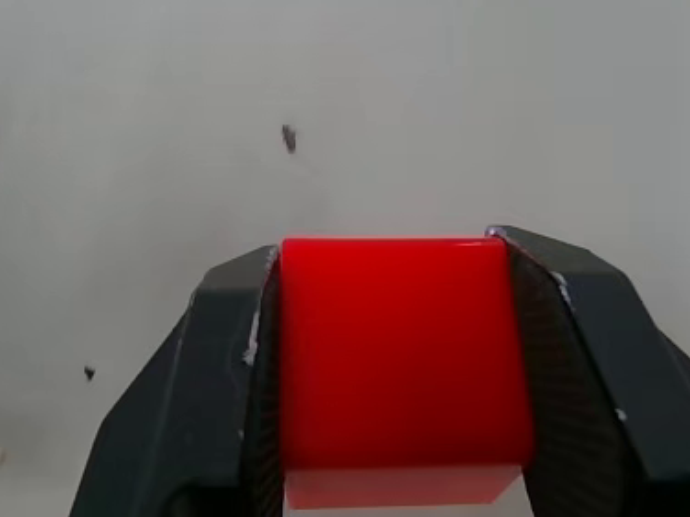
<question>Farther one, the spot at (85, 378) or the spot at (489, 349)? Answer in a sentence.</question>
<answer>Comparing how far the spot at (85, 378) and the spot at (489, 349) are from the camera, the farther is the spot at (85, 378).</answer>
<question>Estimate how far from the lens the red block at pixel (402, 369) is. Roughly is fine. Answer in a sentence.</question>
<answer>From the lens, the red block at pixel (402, 369) is about 8 cm away.</answer>
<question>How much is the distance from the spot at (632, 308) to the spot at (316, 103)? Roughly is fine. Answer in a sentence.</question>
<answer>The spot at (632, 308) and the spot at (316, 103) sit about 10 cm from each other.</answer>
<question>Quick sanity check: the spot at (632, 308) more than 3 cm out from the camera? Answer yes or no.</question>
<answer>Yes.</answer>
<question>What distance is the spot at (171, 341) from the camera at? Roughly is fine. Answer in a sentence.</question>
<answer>Looking through the camera, the spot at (171, 341) is about 7 cm away.</answer>
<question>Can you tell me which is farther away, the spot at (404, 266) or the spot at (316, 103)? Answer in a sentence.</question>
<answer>Depth comparison of the spot at (404, 266) and the spot at (316, 103): the farther is the spot at (316, 103).</answer>
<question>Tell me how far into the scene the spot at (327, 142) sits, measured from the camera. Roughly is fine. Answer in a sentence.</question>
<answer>From where the picture was taken, the spot at (327, 142) is about 16 cm away.</answer>
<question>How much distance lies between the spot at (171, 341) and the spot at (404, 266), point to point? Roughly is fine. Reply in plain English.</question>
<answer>Straight-line distance, the spot at (171, 341) to the spot at (404, 266): 3 cm.</answer>
